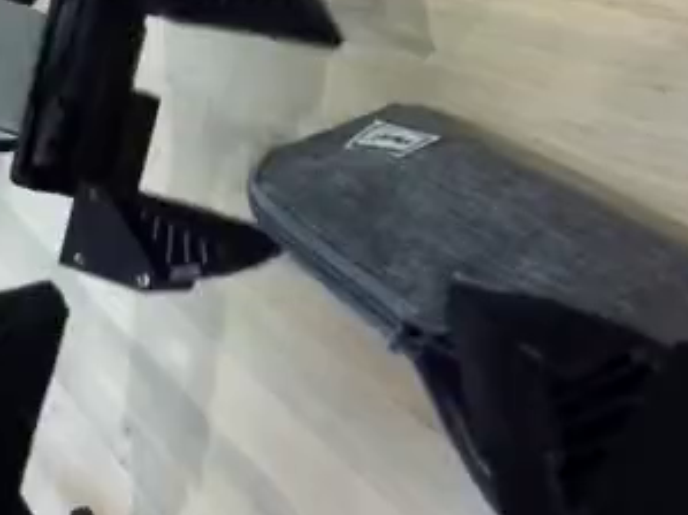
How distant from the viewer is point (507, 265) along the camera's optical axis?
27.8 cm

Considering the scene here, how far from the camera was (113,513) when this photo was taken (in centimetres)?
60.1

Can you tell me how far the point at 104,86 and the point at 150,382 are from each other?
0.854 ft

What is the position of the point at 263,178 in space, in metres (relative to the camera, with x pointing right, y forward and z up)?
(-0.033, 0.338, 0.032)

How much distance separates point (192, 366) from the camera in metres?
0.530

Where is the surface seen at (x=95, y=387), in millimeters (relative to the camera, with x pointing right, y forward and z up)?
(-189, 624, -99)

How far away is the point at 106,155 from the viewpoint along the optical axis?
0.374m

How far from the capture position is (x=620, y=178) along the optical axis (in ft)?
1.059

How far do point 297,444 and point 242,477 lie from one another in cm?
5.7

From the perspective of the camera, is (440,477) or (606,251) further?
(440,477)

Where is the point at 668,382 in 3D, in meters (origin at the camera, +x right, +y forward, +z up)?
(0.050, 0.139, -0.020)

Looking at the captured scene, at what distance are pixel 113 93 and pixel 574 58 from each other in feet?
0.637

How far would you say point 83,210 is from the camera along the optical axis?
371 millimetres

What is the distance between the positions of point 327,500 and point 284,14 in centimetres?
24.4

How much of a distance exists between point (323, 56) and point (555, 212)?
0.190 metres

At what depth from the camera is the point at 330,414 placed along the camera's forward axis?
43.7 cm

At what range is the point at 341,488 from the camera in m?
0.431

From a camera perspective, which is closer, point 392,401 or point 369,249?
point 369,249

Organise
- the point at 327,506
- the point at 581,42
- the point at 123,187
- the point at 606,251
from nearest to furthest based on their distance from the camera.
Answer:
the point at 606,251 → the point at 581,42 → the point at 123,187 → the point at 327,506

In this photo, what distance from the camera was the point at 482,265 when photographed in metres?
0.279

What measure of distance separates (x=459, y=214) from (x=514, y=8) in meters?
0.110

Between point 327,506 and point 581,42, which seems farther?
point 327,506

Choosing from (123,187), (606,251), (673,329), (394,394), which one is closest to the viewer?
(673,329)
